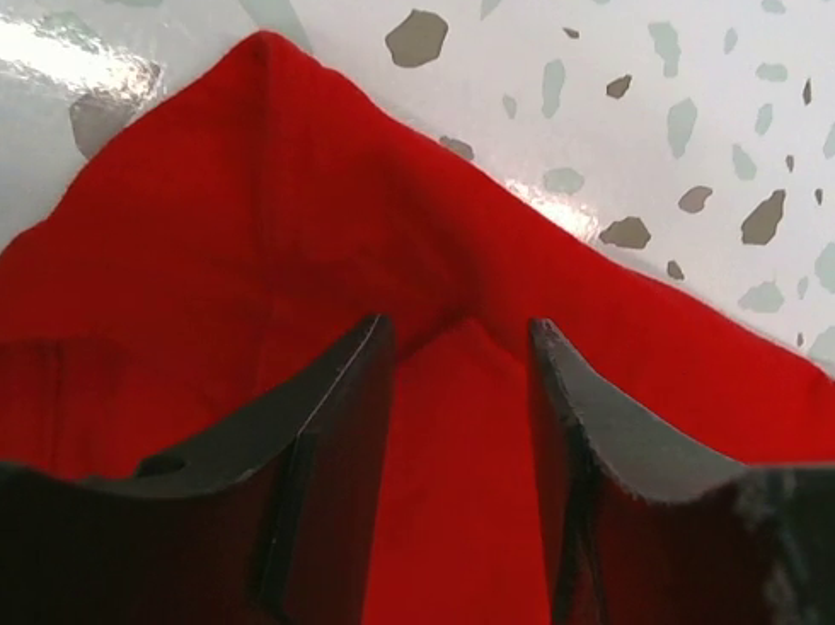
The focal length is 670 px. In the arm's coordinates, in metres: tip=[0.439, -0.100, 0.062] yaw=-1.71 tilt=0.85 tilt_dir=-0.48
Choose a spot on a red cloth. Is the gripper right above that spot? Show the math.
Red cloth: at (266, 212)
Where the gripper would land: (420, 306)
Gap right in the image ≈ -0.039 m
Gap up in the image ≈ 0.026 m
Image right, in the arm's axes = (cos(yaw), sin(yaw)) = (cos(-1.71), sin(-1.71)) = (-0.139, -0.990)
Image up, in the arm's axes = (-sin(yaw), cos(yaw)) = (0.990, -0.139)
Move = gap right × image right + gap up × image up = -0.039 × (-0.139, -0.990) + 0.026 × (0.990, -0.139) = (0.031, 0.035) m
New position = tip + move = (0.439, -0.100) + (0.031, 0.035) = (0.470, -0.065) m
Distance to move = √(0.031² + 0.035²) = 0.047 m
Lined up (within 0.02 m)? 0.047 ≥ 0.02, so no
